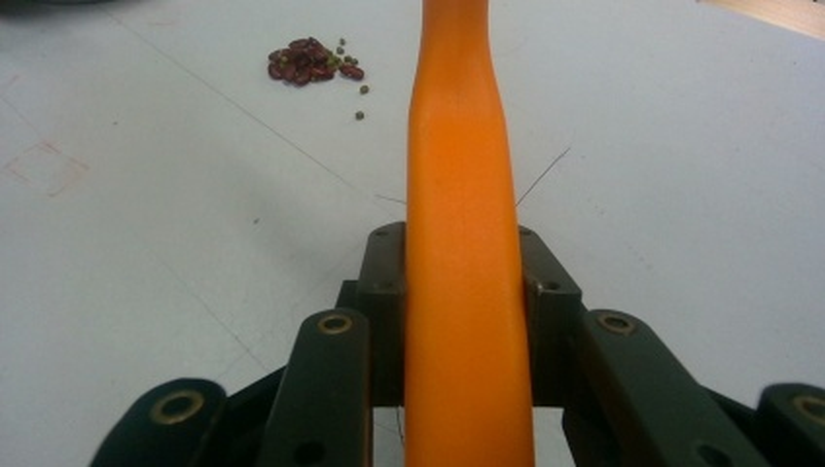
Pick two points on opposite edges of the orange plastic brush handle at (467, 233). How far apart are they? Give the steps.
Real size ≈ 2.3 cm
Edges: (406, 235), (519, 232)
Size in the image = √((519 - 406)² + (235 - 232)²) = 113 px
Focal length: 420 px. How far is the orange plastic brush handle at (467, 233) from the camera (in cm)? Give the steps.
Depth = focal length · real size / size in the image = 420 · 2.3 / 113 = 8.5 cm
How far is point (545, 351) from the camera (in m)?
0.077
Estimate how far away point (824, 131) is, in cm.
24.6
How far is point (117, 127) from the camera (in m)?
0.253
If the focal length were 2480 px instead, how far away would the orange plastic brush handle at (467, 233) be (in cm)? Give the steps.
Depth = focal length · real size / size in the image = 2480 · 2.3 / 113 = 50.5 cm
